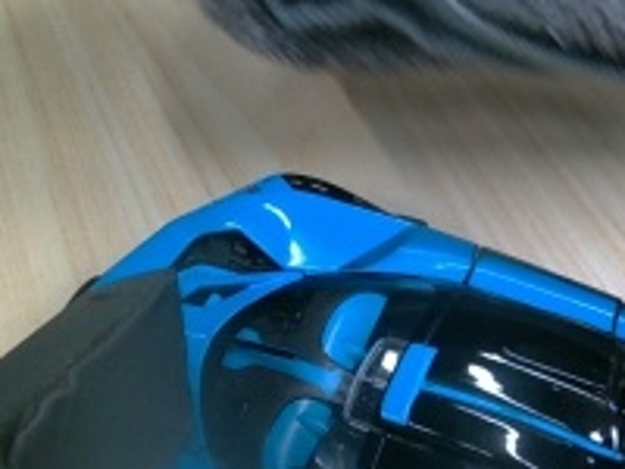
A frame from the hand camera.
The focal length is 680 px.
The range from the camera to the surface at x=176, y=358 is 8.6 cm.
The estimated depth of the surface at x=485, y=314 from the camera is 9.7 cm.
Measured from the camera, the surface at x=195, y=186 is 15.6 cm away.
